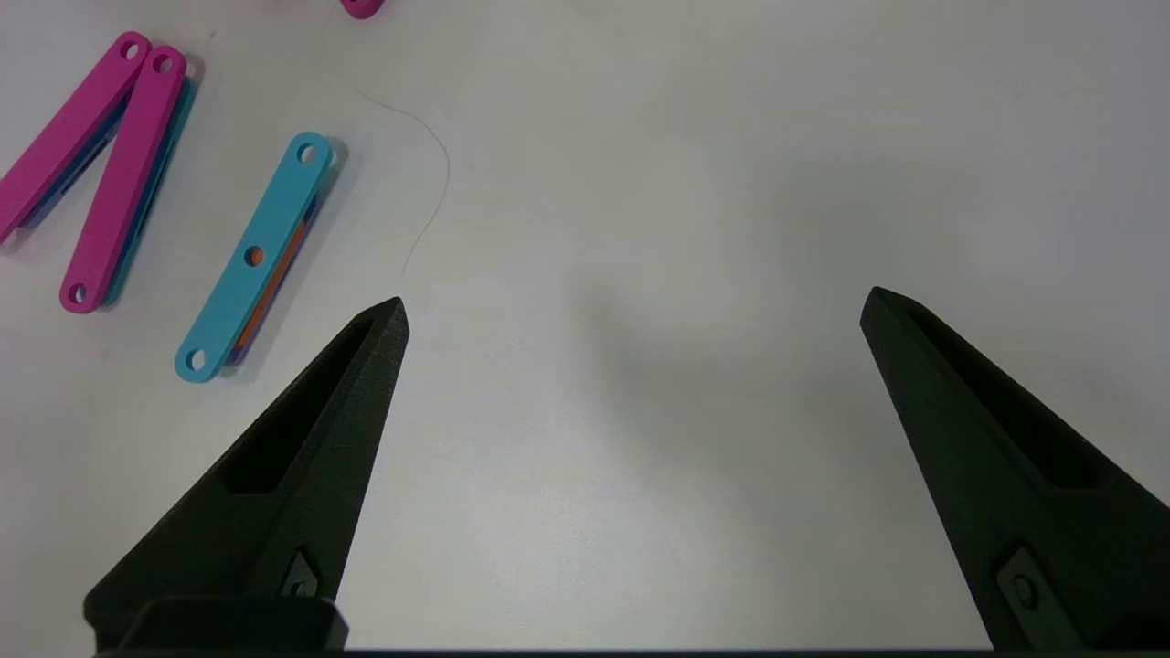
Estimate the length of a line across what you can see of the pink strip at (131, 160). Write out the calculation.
True span ~ 12.8 cm
Edges: (76, 312), (173, 48)
Span in pixels = sqrt((173 - 76)**2 + (312 - 48)**2) = 281 px
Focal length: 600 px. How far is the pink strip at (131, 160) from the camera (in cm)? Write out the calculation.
Distance from the camera = focal length * true span / span in pixels = 600 * 12.8 / 281 = 27.3 cm
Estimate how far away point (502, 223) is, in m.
0.253
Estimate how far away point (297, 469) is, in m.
0.080
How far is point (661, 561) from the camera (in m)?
0.225
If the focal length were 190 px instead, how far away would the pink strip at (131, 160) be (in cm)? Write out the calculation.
Distance from the camera = focal length * true span / span in pixels = 190 * 12.8 / 281 = 8.7 cm
